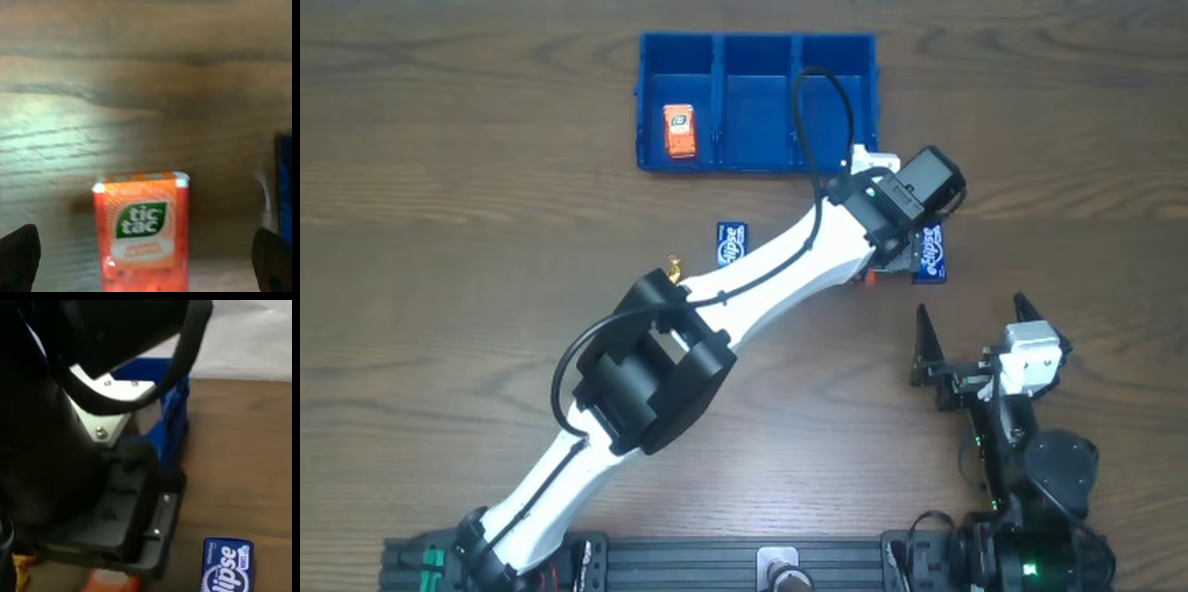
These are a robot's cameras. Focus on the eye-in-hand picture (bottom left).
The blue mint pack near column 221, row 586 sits 26.1 cm from the camera.
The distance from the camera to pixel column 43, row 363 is 16.2 cm.
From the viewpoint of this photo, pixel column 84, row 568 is 31.9 cm away.
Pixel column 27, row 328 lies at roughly 15.2 cm from the camera.
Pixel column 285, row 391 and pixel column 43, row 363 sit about 46.9 cm from each other.
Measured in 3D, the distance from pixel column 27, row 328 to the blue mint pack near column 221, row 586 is 20.1 cm.
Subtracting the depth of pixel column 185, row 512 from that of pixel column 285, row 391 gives 19.4 cm.
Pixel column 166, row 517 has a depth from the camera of 20.5 cm.
